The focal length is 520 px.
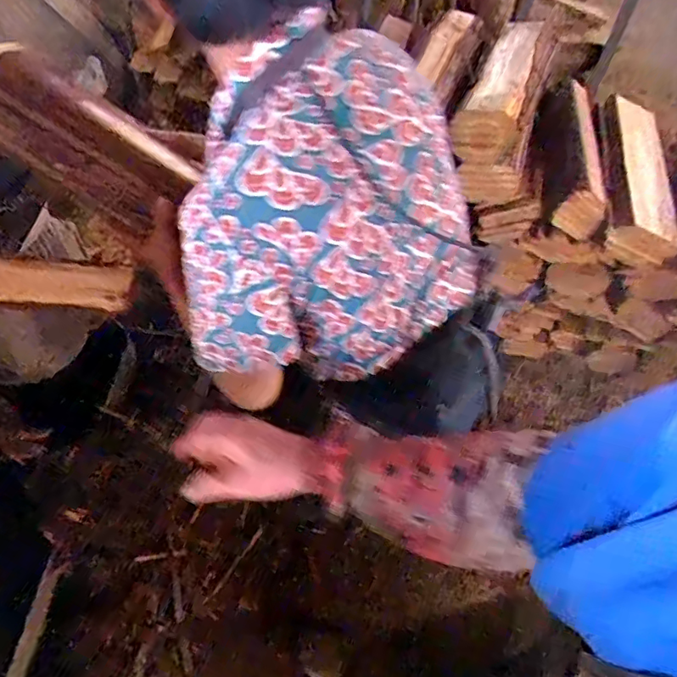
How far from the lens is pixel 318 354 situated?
24.62 inches

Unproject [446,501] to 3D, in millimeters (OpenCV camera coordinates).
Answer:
(92, 138, 439)

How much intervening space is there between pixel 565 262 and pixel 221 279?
1024 millimetres

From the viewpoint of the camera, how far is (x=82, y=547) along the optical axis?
1134 mm

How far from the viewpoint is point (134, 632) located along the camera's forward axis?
1.14 meters

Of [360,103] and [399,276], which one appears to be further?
[399,276]

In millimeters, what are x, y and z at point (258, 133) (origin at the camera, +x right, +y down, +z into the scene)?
(-73, -187, 472)

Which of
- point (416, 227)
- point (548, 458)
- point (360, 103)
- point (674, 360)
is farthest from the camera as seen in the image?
point (674, 360)

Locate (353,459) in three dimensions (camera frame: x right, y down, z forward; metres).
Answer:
(0.013, 0.107, 0.459)

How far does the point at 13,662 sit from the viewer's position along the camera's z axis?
40.80 inches

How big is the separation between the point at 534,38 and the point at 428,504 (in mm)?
1277

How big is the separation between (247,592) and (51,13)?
236.2 cm

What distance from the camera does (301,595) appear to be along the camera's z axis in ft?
4.08

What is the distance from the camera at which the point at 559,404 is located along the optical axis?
1.66 metres

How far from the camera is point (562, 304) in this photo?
1390 mm

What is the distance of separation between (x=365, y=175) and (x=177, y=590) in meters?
1.08

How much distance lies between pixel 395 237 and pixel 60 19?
2382 millimetres

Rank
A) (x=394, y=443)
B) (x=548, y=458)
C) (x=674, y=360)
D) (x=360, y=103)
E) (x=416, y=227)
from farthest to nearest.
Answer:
(x=674, y=360), (x=416, y=227), (x=360, y=103), (x=394, y=443), (x=548, y=458)

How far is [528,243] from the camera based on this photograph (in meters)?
1.22

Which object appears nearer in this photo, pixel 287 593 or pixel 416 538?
pixel 416 538

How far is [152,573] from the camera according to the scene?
1180mm

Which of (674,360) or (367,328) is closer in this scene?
(367,328)

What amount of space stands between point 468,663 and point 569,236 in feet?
3.27
